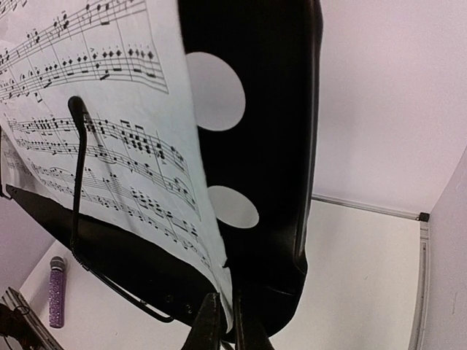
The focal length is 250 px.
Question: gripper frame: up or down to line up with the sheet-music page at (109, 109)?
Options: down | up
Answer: up

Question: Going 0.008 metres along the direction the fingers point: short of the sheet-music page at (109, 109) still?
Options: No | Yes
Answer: Yes

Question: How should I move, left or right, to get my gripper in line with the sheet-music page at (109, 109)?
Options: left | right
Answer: left

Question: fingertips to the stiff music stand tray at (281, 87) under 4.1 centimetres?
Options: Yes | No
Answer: No

